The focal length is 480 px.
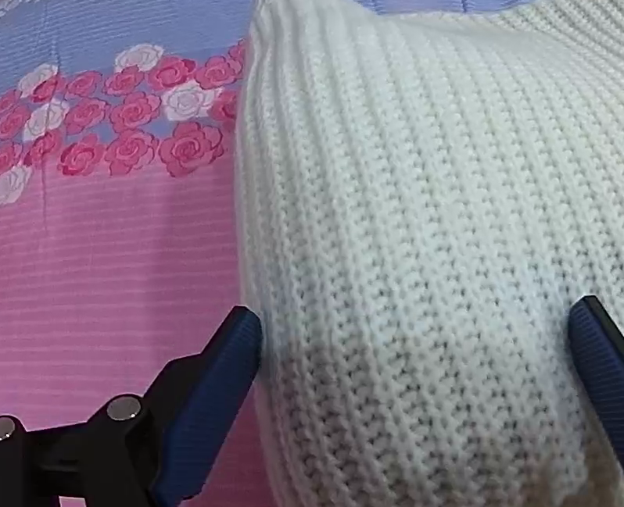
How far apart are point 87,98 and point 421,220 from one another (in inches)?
9.61

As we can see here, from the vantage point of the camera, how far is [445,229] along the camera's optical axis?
116mm

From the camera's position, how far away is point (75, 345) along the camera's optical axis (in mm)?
177

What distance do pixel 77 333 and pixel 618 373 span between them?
18.6 centimetres

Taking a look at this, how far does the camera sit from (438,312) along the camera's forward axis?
10.7 centimetres

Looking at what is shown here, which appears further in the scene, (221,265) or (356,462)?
(221,265)

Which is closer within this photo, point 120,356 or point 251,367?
point 251,367

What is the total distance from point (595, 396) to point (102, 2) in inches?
15.51

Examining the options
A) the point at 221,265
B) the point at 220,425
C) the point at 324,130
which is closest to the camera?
the point at 220,425

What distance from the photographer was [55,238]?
0.21 metres

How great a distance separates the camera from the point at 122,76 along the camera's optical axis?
0.28 meters

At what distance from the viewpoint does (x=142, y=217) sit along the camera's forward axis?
0.698 ft

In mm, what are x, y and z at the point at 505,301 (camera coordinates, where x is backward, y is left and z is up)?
(-107, -45, -12)

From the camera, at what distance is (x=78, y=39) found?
0.30 m

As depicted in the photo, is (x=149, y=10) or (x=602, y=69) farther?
(x=149, y=10)

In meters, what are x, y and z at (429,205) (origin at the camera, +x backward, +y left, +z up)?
(-0.119, -0.030, 0.012)

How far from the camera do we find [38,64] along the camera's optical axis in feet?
0.98

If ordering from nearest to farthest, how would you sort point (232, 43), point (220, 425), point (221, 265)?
point (220, 425) < point (221, 265) < point (232, 43)

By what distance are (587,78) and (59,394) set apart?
23.0 cm

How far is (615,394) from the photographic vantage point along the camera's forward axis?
78 millimetres

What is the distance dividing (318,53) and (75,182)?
0.15 m

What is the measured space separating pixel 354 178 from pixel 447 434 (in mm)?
68

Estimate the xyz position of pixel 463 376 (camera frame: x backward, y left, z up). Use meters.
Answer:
(-0.102, -0.032, -0.028)
